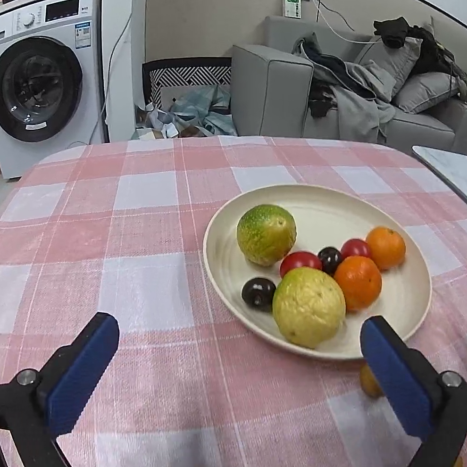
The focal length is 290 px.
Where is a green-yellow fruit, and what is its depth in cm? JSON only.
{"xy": [308, 301], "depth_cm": 16.1}
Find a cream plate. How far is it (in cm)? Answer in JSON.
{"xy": [329, 218], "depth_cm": 29.5}
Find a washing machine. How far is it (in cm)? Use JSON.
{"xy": [40, 79], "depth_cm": 101.1}
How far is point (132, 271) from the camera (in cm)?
22.9
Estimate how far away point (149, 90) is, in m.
1.45
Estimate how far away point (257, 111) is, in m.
1.10
